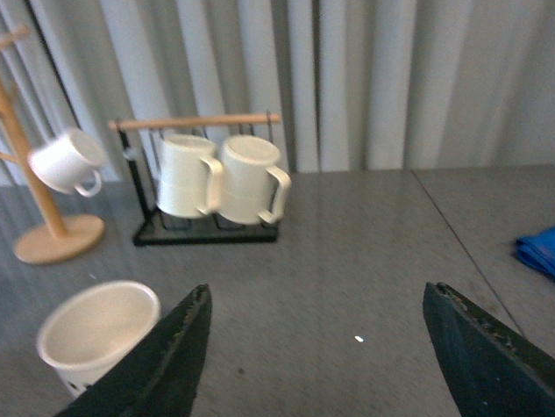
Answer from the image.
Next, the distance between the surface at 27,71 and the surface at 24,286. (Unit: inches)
About 16.2 in, straight-line.
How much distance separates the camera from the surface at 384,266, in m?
0.467 m, roughly.
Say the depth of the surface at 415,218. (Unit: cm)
Estimated at 56.7 cm.
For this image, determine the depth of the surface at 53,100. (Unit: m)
Roughly 0.664 m from the viewpoint.
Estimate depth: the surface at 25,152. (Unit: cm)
Around 48.6 cm.
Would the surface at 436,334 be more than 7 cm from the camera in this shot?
yes
